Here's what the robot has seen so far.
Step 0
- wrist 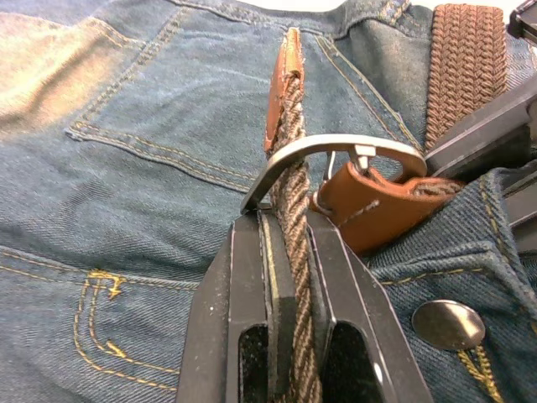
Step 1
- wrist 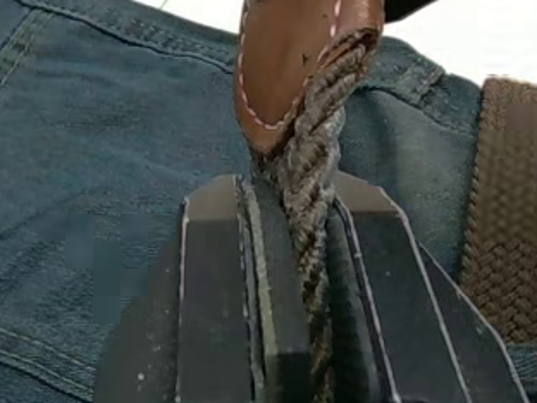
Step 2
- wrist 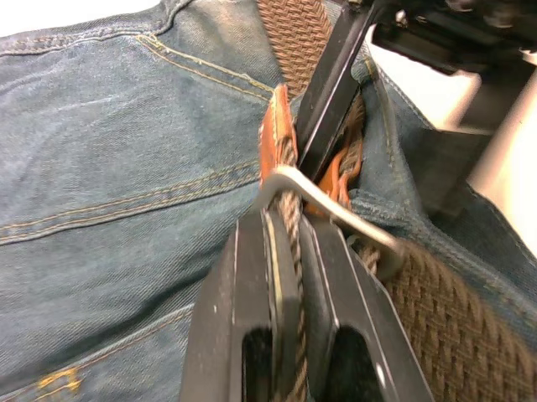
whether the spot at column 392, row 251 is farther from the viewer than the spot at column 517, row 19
no
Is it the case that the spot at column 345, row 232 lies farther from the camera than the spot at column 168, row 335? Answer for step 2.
no
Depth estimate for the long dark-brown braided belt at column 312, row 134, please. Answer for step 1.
Somewhere near 7.9cm.
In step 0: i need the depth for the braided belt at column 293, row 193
The depth is 7.4cm.
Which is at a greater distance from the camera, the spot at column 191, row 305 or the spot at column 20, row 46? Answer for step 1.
The farther one is the spot at column 20, row 46.
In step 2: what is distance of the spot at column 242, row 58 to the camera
20.7cm or so.
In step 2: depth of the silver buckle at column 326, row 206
I'd say 8.4cm.
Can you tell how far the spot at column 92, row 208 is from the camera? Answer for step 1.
24.3cm.
